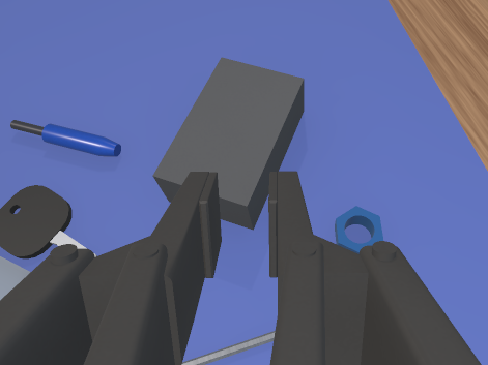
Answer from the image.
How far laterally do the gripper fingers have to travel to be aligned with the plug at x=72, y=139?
7.5 centimetres to the left.
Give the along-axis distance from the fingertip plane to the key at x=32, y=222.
About 3.5 centimetres.
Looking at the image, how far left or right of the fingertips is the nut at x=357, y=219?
3.9 centimetres to the right.
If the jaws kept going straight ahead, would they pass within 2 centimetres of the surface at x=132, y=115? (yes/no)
No.
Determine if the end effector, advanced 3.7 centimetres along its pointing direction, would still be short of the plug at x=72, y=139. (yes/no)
Yes.
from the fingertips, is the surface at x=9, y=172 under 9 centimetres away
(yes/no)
No.
